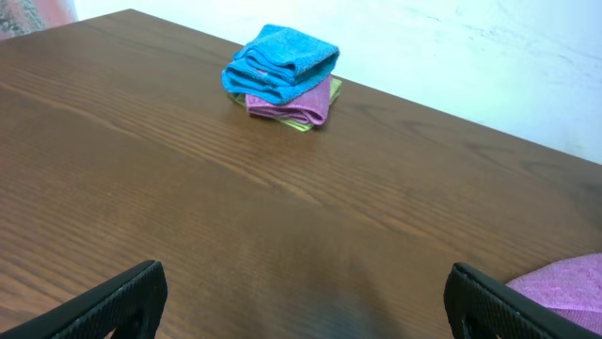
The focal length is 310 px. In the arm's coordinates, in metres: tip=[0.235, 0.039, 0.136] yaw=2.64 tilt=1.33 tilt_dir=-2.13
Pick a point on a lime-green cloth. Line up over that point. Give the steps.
Lime-green cloth: pixel (237, 97)
Where the gripper would land: below the picture
Offset right in the picture ≈ -0.065 m
Offset up in the picture ≈ 0.344 m
Picture right, in the arm's axes = (cos(yaw), sin(yaw)) = (cos(2.64), sin(2.64)) = (-0.877, 0.481)
Picture up, in the arm's axes = (-sin(yaw), cos(yaw)) = (-0.481, -0.877)
Move = offset right × picture right + offset up × picture up = -0.065 × (-0.877, 0.481) + 0.344 × (-0.481, -0.877) = (-0.108, -0.333) m
New position = tip + move = (0.235, 0.039) + (-0.108, -0.333) = (0.127, -0.294) m
Length of the move = √((-0.108)² + (-0.333)²) = 0.350 m
Lined up before the move (within 0.02 m)? 0.350 ≥ 0.02, so no
